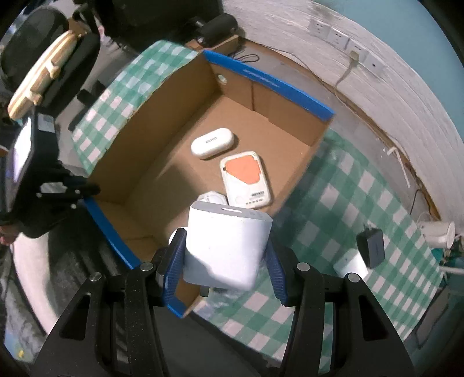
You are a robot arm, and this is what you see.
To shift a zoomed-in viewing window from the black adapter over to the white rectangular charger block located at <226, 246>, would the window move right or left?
left
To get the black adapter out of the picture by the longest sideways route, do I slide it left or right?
left
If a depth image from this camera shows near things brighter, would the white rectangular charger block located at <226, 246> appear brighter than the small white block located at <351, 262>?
yes
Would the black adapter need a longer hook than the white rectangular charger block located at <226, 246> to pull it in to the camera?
yes
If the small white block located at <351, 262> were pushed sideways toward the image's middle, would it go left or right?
left
